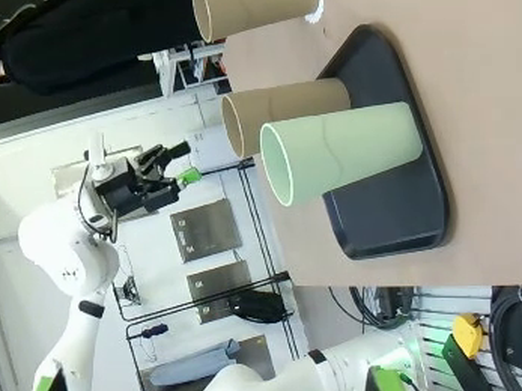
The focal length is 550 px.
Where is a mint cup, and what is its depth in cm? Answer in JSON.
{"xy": [315, 155], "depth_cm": 51.1}
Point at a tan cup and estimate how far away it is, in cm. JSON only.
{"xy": [230, 5], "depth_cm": 64.8}
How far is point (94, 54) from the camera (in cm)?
248.2
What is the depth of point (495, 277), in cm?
47.9
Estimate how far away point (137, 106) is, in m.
4.55
